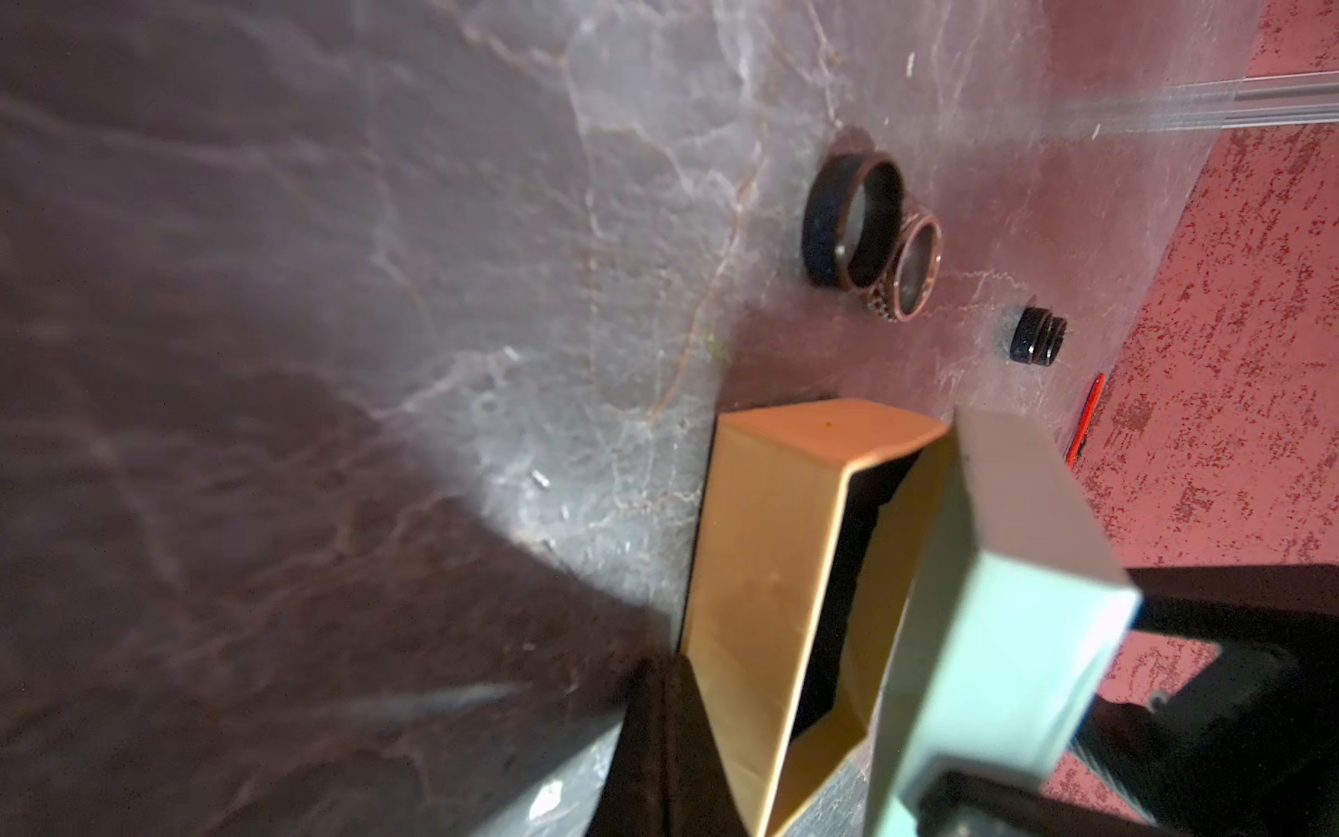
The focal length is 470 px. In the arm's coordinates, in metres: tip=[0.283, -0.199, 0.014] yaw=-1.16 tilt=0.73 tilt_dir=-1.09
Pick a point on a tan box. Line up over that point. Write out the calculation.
Tan box: pixel (788, 455)
Spot straight below the gripper: (664, 681)
Gap right in the image ~ 0.014 m
Gap up in the image ~ 0.050 m
Image right, in the arm's axes = (cos(yaw), sin(yaw)) = (cos(-1.16), sin(-1.16)) = (0.399, -0.917)
Image up, in the arm's axes = (-sin(yaw), cos(yaw)) = (0.917, 0.399)
Move = gap right * image right + gap up * image up = 0.014 * (0.399, -0.917) + 0.050 * (0.917, 0.399) = (0.051, 0.007) m
Goal = tip + move = (0.283, -0.199) + (0.051, 0.007) = (0.334, -0.192) m
Length of the move = sqrt(0.051**2 + 0.007**2) = 0.051 m
Already lined up (within 0.02 m)? 0.051 >= 0.02, so no
